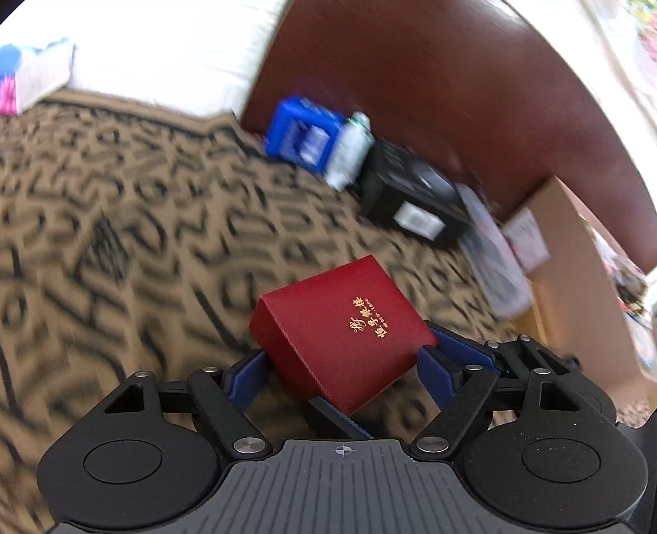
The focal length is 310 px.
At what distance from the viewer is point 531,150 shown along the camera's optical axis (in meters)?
0.30

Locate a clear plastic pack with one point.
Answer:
[495,255]

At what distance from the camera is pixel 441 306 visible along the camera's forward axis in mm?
247

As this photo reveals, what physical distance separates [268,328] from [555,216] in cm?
34.8

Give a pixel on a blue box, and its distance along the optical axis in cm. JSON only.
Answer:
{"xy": [303, 135], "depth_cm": 25.6}

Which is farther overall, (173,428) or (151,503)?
(173,428)

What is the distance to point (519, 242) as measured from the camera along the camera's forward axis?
1.136 ft

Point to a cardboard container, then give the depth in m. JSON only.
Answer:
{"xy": [578, 289], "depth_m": 0.243}

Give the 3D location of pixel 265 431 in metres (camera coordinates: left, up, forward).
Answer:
(0.032, -0.081, 0.137)

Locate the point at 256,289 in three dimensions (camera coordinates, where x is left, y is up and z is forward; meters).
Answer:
(0.043, -0.013, 0.181)

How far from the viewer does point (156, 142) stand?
0.22 m

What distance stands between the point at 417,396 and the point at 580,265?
9.11 inches

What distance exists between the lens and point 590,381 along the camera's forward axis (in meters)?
0.12

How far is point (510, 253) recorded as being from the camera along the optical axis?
27.7 cm

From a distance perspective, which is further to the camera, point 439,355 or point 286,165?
point 286,165

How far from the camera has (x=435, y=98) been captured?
0.27m

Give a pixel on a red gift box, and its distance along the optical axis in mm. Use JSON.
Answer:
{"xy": [341, 326], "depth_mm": 141}

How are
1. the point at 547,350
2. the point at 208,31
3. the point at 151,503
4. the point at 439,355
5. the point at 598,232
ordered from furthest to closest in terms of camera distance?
the point at 598,232 → the point at 208,31 → the point at 547,350 → the point at 439,355 → the point at 151,503

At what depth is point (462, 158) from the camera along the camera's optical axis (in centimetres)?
32.1

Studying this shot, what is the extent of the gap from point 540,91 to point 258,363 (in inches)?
14.48

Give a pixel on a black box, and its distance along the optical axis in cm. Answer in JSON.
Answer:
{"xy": [412, 201], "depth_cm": 25.3}

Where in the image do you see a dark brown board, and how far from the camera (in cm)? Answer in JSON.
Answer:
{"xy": [433, 81], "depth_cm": 25.7}

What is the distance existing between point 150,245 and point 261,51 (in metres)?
0.22
